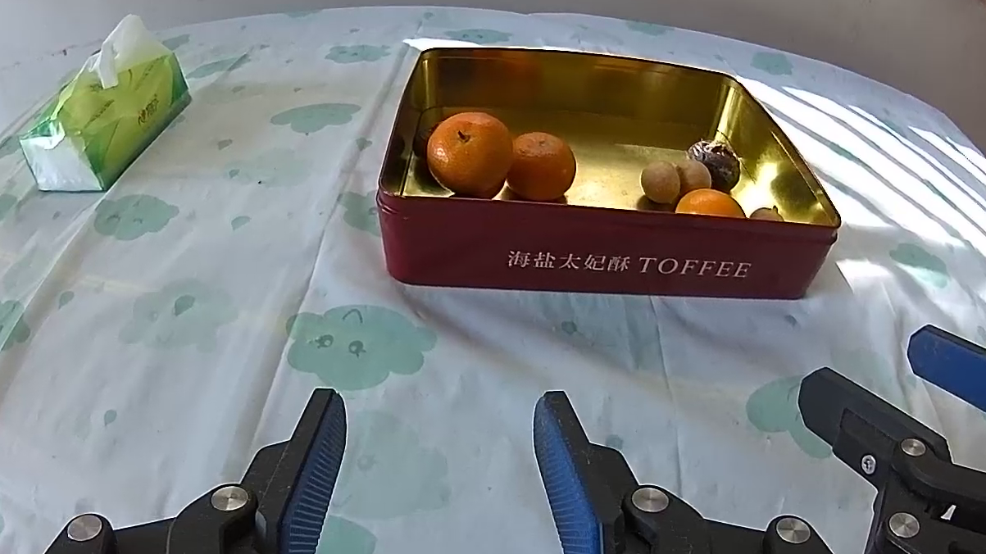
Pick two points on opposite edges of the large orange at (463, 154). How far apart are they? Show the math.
Physical size ≈ 4.2 cm
Opposite edges: (426, 154), (512, 154)
Size in the image = 512 - 426 = 86 px
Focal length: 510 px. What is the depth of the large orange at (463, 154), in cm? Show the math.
Distance = focal length · physical size / size in the image = 510 · 4.2 / 86 = 24.9 cm
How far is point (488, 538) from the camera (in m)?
0.159
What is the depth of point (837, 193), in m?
0.293
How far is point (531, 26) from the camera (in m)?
0.493
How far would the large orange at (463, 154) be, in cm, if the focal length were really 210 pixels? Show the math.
Distance = focal length · physical size / size in the image = 210 · 4.2 / 86 = 10.3 cm
